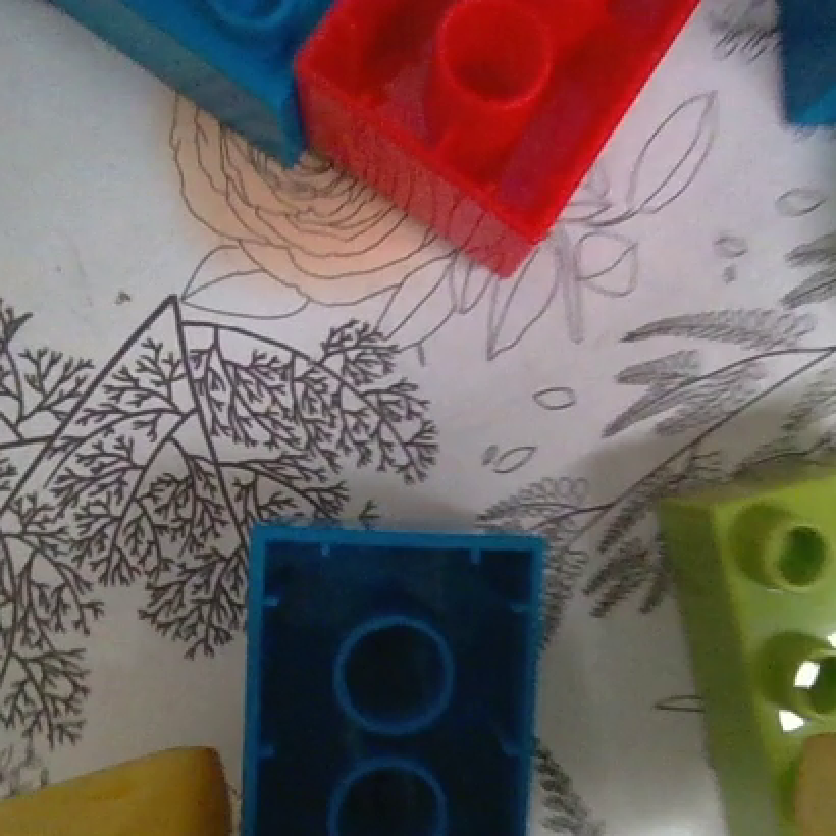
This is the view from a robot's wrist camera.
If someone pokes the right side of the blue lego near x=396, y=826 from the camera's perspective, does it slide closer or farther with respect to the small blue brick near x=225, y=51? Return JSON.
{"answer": "closer"}
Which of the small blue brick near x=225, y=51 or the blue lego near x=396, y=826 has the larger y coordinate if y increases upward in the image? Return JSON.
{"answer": "the small blue brick"}
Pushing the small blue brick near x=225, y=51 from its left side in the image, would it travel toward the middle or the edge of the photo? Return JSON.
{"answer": "the middle"}
